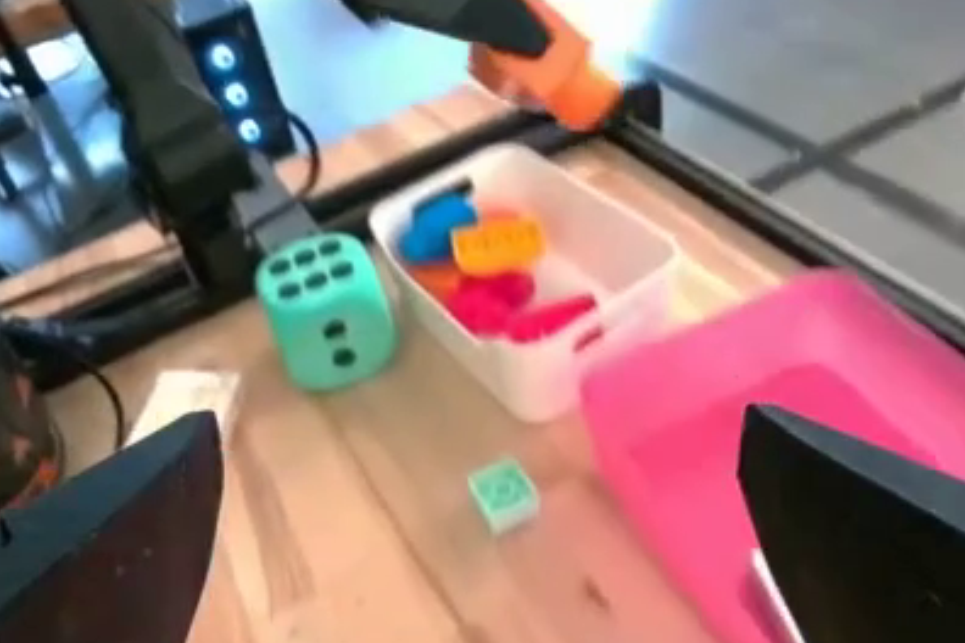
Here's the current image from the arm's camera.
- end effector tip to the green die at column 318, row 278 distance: 44.4 cm.
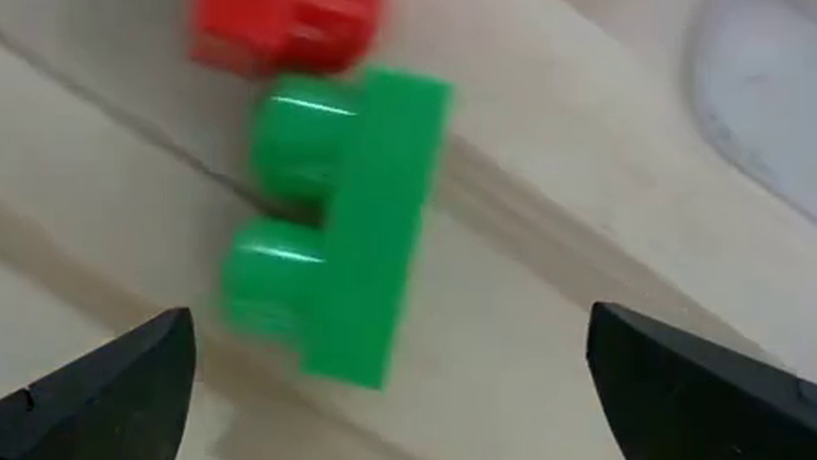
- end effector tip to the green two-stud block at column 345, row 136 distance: 4.2 cm.
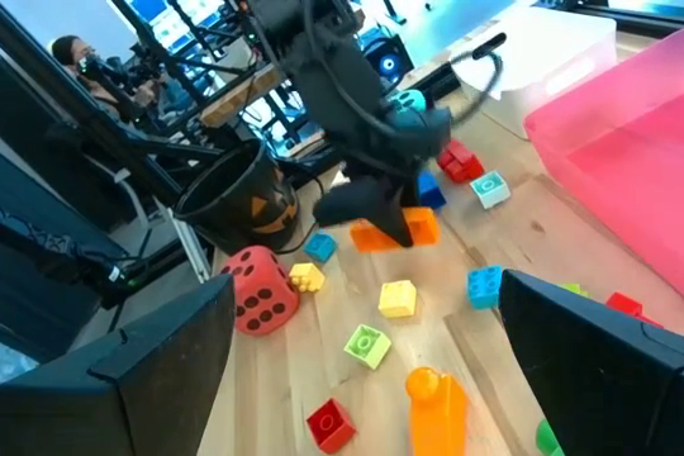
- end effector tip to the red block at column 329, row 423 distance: 30.1 cm.
